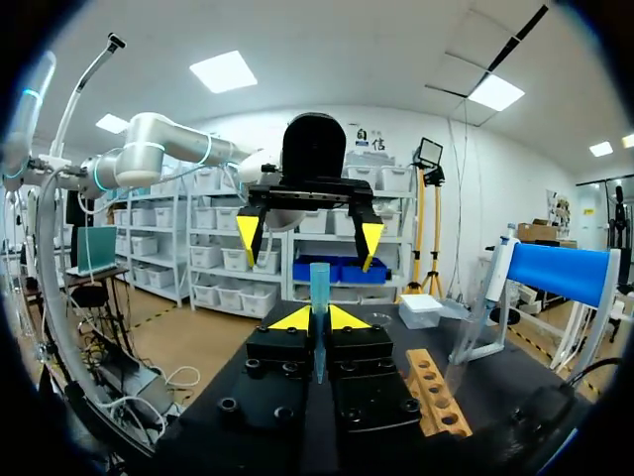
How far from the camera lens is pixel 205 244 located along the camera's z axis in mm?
2472

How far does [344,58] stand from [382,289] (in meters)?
2.418

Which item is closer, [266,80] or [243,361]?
[243,361]

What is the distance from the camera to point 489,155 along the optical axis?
218.5 cm

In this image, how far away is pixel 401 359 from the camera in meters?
0.371

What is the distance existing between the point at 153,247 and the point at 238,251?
5.505ft

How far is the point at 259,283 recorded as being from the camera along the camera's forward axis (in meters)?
2.174

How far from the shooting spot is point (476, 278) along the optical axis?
2.208 meters

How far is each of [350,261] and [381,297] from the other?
531mm

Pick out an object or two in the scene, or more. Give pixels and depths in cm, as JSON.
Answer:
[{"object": "test tube", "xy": [319, 297], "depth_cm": 11.0}]

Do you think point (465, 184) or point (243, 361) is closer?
point (243, 361)

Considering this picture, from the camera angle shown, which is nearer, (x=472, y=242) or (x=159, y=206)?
(x=472, y=242)

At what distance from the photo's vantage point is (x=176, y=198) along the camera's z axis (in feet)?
6.421

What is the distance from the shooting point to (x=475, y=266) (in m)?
2.236

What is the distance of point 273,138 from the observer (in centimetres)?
241.7

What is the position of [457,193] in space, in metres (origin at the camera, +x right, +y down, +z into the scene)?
(1.735, -0.482, 2.232)

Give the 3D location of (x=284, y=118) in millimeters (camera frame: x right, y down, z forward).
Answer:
(-470, -1467, 2408)

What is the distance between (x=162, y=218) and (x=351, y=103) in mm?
2751
